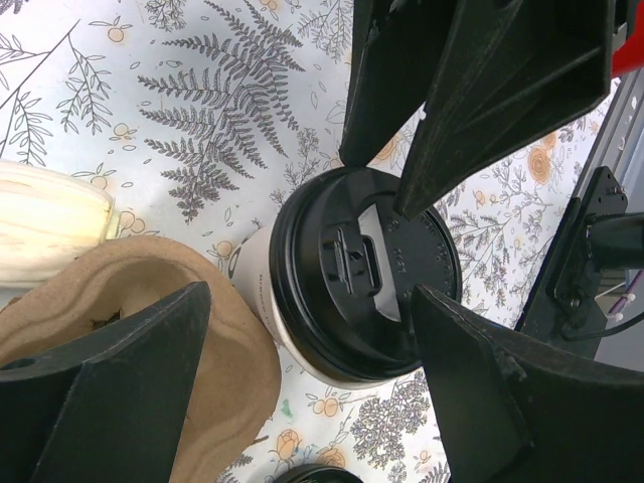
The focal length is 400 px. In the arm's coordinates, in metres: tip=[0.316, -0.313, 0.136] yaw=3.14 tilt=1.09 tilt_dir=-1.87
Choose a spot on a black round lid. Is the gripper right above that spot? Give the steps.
Black round lid: pixel (349, 259)
Spot straight below the gripper: (310, 292)
Gap right in the picture ≈ 0.010 m
Gap up in the picture ≈ 0.013 m
Picture right, in the arm's axes = (cos(yaw), sin(yaw)) = (cos(3.14), sin(3.14)) = (-1.000, 0.002)
Picture up, in the arm's axes = (-sin(yaw), cos(yaw)) = (-0.002, -1.000)
Move = gap right × picture right + gap up × picture up = 0.010 × (-1.000, 0.002) + 0.013 × (-0.002, -1.000) = (-0.010, -0.013) m
New position = tip + move = (0.316, -0.313) + (-0.010, -0.013) = (0.306, -0.326) m
Length of the move = √((-0.010)² + (-0.013)²) = 0.016 m
Lined up (within 0.02 m)? 0.016 < 0.02, so yes
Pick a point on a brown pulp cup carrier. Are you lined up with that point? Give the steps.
Brown pulp cup carrier: pixel (124, 276)
Spot straight below the gripper: (310, 292)
Gap right in the picture ≈ -0.061 m
Gap up in the picture ≈ 0.007 m
Picture right, in the arm's axes = (cos(yaw), sin(yaw)) = (cos(3.14), sin(3.14)) = (-1.000, 0.002)
Picture up, in the arm's axes = (-sin(yaw), cos(yaw)) = (-0.002, -1.000)
Move = gap right × picture right + gap up × picture up = -0.061 × (-1.000, 0.002) + 0.007 × (-0.002, -1.000) = (0.061, -0.007) m
New position = tip + move = (0.316, -0.313) + (0.061, -0.007) = (0.377, -0.320) m
Length of the move = √(0.061² + (-0.007)²) = 0.061 m
Lined up (within 0.02 m)? 0.061 ≥ 0.02, so no
